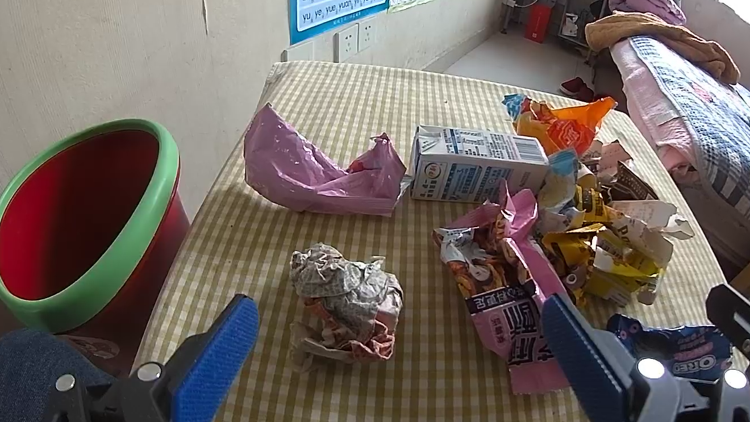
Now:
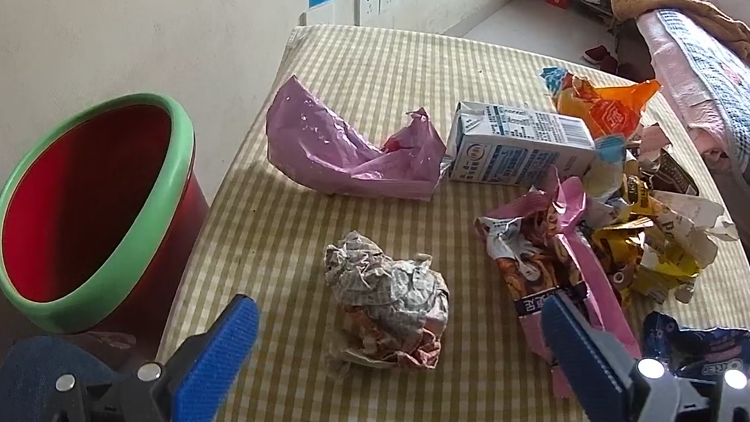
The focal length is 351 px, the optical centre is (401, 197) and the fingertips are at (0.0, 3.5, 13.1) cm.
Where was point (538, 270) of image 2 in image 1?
[488, 271]
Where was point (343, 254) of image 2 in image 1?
[305, 256]
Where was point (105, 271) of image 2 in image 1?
[93, 274]
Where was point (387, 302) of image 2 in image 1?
[340, 293]
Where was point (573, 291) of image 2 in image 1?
[524, 290]
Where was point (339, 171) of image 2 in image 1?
[307, 189]
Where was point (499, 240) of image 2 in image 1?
[451, 246]
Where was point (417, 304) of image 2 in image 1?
[369, 296]
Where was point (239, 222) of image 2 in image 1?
[217, 236]
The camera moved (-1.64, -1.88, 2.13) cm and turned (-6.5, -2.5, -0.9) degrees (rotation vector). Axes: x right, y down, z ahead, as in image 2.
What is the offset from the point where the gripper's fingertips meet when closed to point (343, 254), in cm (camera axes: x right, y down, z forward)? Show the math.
Match in image 1: (305, 256)
Lens distortion: small
Without the rotation = (305, 256) rotated by (6.5, 2.5, 0.9) degrees = (322, 214)
Shift in y = 214 − 254 = -40 px
Pixels from centre = 214 − 197 = 17 px
Depth = (focal length × move down − pixels from centre × move ahead) ÷ shift = (351 × (-1.88) − 17 × 2.13) ÷ (-40) = (-659.88 − 36.21) ÷ (-40) = -696.09 ÷ (-40) = 17.4 cm
Right of the camera = (x − centre x) × depth ÷ focal length = (343 − 401) × 17.4 ÷ 351 = -2.9 cm
Down from the camera = (y − centre y) × depth ÷ focal length = (254 − 197) × 17.4 ÷ 351 = 2.8 cm
Offset = (right, down, depth) − fingertips = (-2.9, 2.8, 17.4) − (0.0, 3.5, 13.1) = (-2.9, -0.7, 4.3) cm
If I closed now, would that point be between the fingertips? no
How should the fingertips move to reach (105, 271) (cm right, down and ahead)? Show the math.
Match in image 1: (93, 274)
Lens distortion: significant, but it mostly cancels in the depth
Without the rotation = (93, 274) rotated by (6.5, 2.5, 0.9) degrees = (123, 227)
Shift in y = 227 − 271 = -44 px
Pixels from centre = 227 − 197 = 30 px
Depth = (focal length × move down − pixels from centre × move ahead) ÷ shift = (351 × (-1.88) − 30 × 2.13) ÷ (-44) = (-659.88 − 63.9) ÷ (-44) = -723.78 ÷ (-44) = 16.4 cm
Right of the camera ≈ -19.5 cm
Down from the camera ≈ 4.9 cm
Offset = (right, down, depth) − fingertips = (-19.5, 4.9, 16.4) − (0.0, 3.5, 13.1) = (-19.5, 1.4, 3.3) cm
If I closed now, would that point be between the fingertips? no
